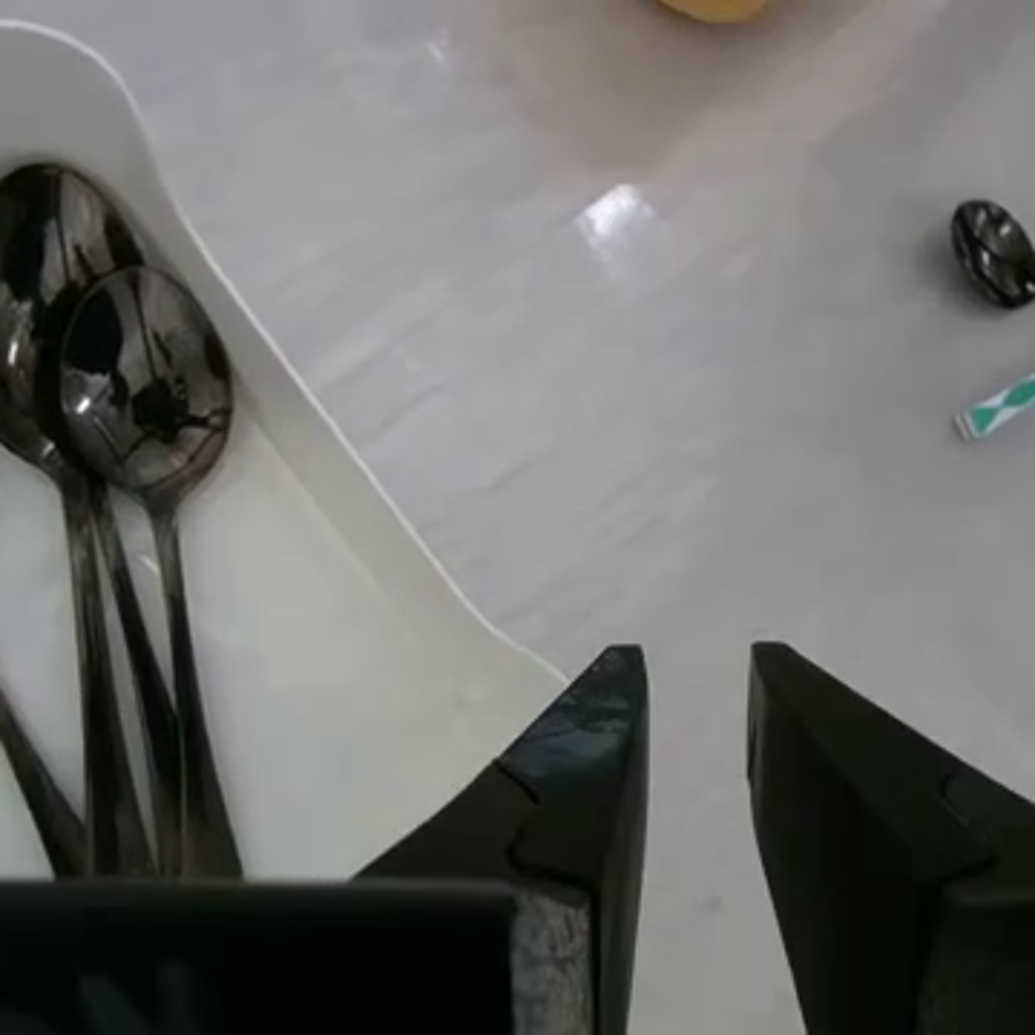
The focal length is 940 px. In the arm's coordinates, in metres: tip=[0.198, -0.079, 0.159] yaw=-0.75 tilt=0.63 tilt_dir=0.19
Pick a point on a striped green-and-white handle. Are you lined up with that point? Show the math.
Striped green-and-white handle: at (987, 415)
Where the gripper would land if lowered vertically: (400, 674)
Gap right in the picture ≈ 0.214 m
Gap up in the picture ≈ 0.095 m
Picture right, in the arm's axes = (cos(yaw), sin(yaw)) = (cos(-0.75), sin(-0.75)) = (0.732, -0.682)
Picture up, in the arm's axes = (-sin(yaw), cos(yaw)) = (0.682, 0.732)
Move = gap right * picture right + gap up * picture up = 0.214 * (0.732, -0.682) + 0.095 * (0.682, 0.732) = (0.221, -0.076) m
New position = tip + move = (0.198, -0.079) + (0.221, -0.076) = (0.419, -0.155) m
Length of the move = sqrt(0.221^2 + (-0.076)^2) = 0.234 m
Lined up (within 0.02 m)? 0.234 >= 0.02, so no
